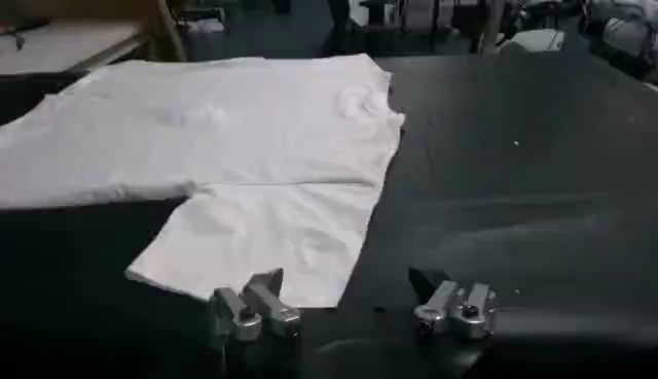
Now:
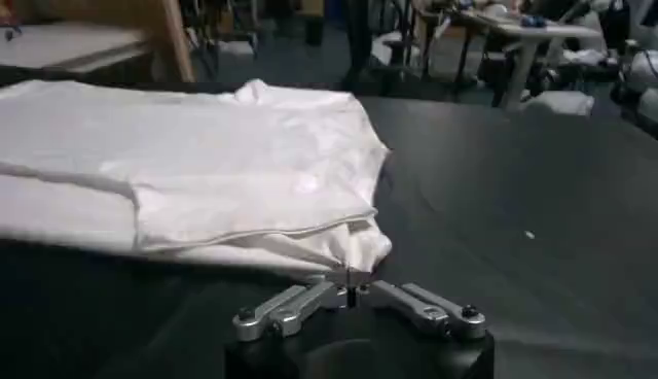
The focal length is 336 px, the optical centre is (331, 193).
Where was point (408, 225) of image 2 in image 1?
[428, 147]
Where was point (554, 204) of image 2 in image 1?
[527, 122]
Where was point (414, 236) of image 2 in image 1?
[434, 154]
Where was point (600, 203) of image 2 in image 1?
[560, 117]
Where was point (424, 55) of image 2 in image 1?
[399, 10]
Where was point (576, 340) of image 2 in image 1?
[543, 195]
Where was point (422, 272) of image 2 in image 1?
[444, 173]
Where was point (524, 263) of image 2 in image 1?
[509, 160]
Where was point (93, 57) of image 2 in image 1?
[103, 54]
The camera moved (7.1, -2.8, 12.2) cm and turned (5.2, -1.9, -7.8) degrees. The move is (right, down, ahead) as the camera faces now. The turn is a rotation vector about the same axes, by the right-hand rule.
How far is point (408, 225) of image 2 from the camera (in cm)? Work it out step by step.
In image 1: (428, 147)
Lens distortion: small
Without the rotation = (428, 147) rotated by (-5.2, 1.9, 7.8) degrees = (443, 192)
Shift in x = 443 - 408 = 35 px
Pixels from centre = 443 - 331 = 112 px
Depth = (focal length · move right - pixels from centre · move ahead) / shift = (336 · 7.1 - 112 · 12.2) / 35 = (2385.6 - 1366.4) / 35 = 1019.2 / 35 = 29.1 cm
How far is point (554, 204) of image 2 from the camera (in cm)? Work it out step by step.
In image 1: (527, 122)
Lens distortion: small
Without the rotation = (527, 122) rotated by (-5.2, 1.9, 7.8) degrees = (546, 180)
Shift in y = 180 - 204 = -24 px
Pixels from centre = 180 - 193 = -13 px
Depth = (focal length · move down - pixels from centre · move ahead) / shift = (336 · (-2.8) - (-13) · 12.2) / (-24) = (-940.8 - (-158.6)) / (-24) = -782.2 / (-24) = 32.6 cm
